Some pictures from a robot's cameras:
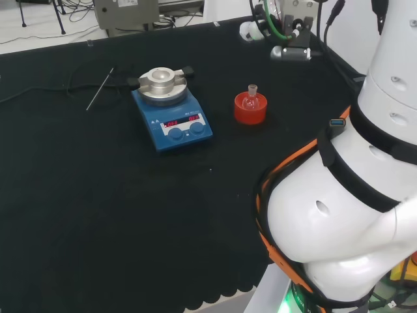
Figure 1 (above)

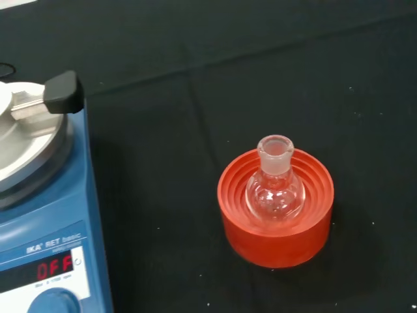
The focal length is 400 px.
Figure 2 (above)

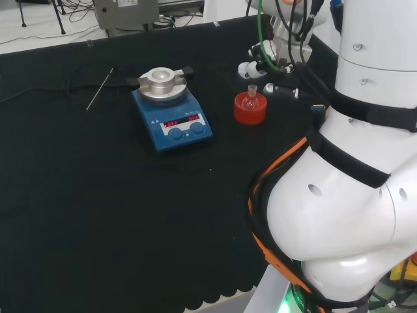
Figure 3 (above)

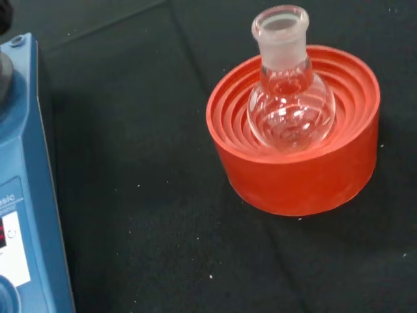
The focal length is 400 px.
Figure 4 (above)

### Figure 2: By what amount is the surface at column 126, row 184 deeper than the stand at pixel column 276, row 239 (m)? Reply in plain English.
Relative to the stand at pixel column 276, row 239, the surface at column 126, row 184 is further back by 0.120m.

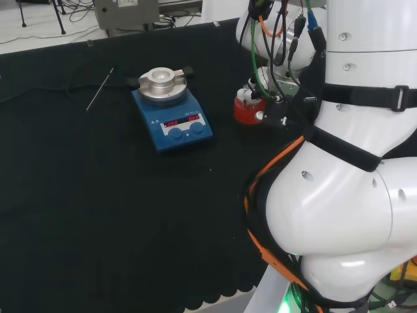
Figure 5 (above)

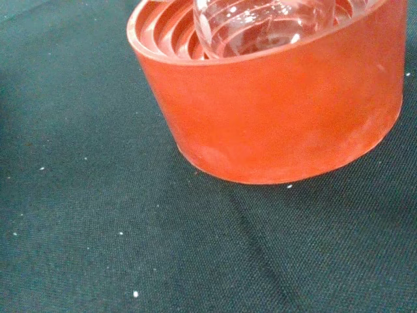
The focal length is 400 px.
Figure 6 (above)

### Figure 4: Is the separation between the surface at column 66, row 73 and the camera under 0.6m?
Yep

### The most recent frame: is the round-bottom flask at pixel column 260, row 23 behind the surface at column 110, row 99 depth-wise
Nope

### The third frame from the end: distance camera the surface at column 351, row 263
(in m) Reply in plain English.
The surface at column 351, row 263 appears at a camera distance of 0.203m.

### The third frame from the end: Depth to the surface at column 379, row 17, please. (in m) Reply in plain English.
The surface at column 379, row 17 lies at roughly 0.325m from the camera.

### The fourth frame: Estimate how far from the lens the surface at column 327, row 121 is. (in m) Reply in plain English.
The depth of the surface at column 327, row 121 is 0.216m.

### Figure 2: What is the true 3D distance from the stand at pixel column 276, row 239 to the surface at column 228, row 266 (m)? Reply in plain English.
A straight line from the stand at pixel column 276, row 239 to the surface at column 228, row 266 would be 0.063m long.

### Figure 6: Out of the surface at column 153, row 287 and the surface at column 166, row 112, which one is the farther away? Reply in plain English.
Depth comparison of the surface at column 153, row 287 and the surface at column 166, row 112: the farther is the surface at column 166, row 112.

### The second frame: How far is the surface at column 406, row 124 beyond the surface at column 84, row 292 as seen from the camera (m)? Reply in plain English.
The range offset of the surface at column 406, row 124 beyond the surface at column 84, row 292 is 0.123m.

